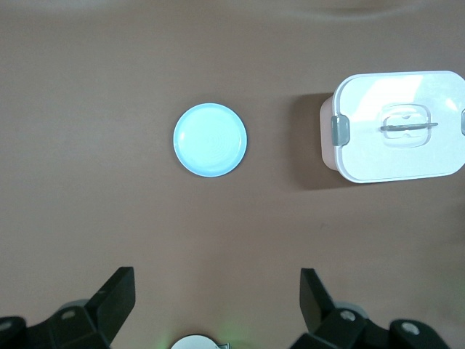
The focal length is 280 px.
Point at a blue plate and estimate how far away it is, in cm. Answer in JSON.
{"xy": [210, 140], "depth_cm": 72.7}
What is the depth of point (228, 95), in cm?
72.9
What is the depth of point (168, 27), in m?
0.700
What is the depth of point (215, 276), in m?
0.762
